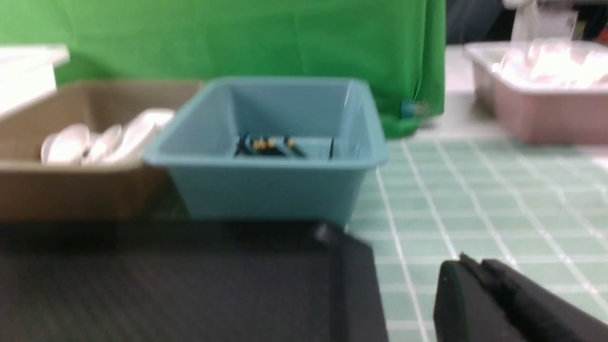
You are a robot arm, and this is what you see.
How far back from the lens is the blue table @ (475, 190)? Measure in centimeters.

51.0 centimeters

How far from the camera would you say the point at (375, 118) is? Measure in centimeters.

47.8 centimeters

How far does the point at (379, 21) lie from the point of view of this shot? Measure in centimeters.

60.4 centimeters

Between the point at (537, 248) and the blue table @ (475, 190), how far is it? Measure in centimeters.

11.7 centimeters

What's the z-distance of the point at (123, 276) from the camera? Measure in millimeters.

385 millimeters

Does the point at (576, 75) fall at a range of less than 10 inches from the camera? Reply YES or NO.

NO

